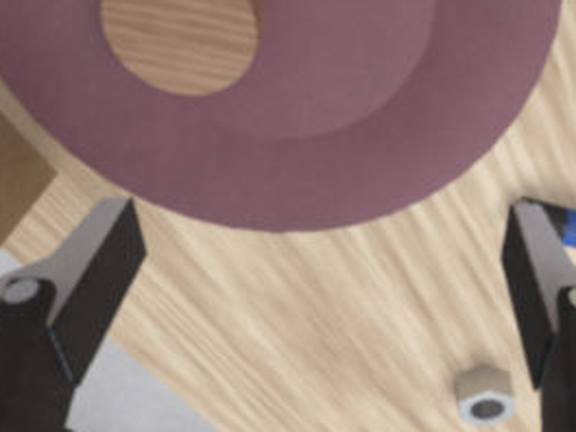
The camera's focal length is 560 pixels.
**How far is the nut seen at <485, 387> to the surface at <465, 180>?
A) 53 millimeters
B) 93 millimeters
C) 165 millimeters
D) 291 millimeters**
C

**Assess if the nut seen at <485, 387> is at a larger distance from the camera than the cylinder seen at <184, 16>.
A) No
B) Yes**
B

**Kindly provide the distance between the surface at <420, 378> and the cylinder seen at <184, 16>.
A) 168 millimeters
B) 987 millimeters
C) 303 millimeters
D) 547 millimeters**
C

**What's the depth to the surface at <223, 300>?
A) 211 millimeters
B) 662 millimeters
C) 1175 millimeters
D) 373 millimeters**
D

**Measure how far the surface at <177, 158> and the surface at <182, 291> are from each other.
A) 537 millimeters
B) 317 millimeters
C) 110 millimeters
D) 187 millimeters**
C

